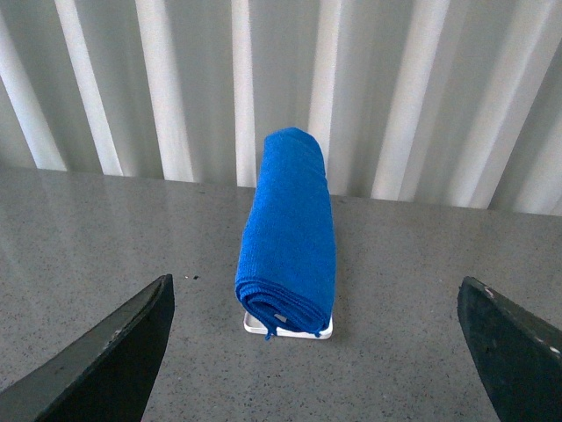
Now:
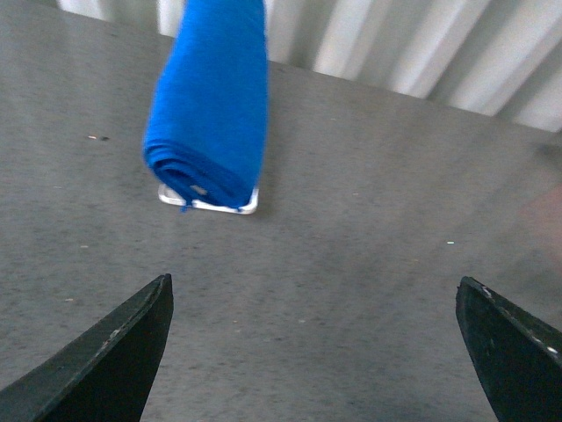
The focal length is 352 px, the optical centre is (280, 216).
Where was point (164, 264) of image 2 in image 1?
[249, 393]
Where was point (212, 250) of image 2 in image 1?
[293, 377]
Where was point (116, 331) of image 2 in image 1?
on the gripper
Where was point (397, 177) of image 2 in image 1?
hidden
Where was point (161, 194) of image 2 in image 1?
[245, 324]
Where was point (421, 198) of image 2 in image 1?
hidden
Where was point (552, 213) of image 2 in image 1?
out of view
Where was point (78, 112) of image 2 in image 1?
[175, 257]
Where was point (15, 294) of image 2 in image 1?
out of view
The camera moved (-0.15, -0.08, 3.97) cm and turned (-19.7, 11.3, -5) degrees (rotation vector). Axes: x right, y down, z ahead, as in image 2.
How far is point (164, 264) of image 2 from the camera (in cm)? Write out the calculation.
Match in image 1: (249, 393)
Lens distortion: small
With the camera's turn undone = (249, 393) rotated by (19.7, -11.3, 5) degrees = (174, 257)
Shift in x = 174 − 164 = 10 px
Pixels from centre = 174 − 280 = -106 px
Depth = (focal length × move right − pixels from centre × move ahead) / shift = (352 × (-0.15) − (-106) × 3.97) / 10 = (-52.8 − (-420.82)) / 10 = 368.02 / 10 = 36.8 cm
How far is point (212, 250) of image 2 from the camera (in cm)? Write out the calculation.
Match in image 1: (293, 377)
Lens distortion: small
With the camera's turn undone = (293, 377) rotated by (19.7, -11.3, 5) degrees = (216, 245)
Shift in y = 245 − 250 = -5 px, too small to triangulate
Estimated depth ≈ 38.9 cm
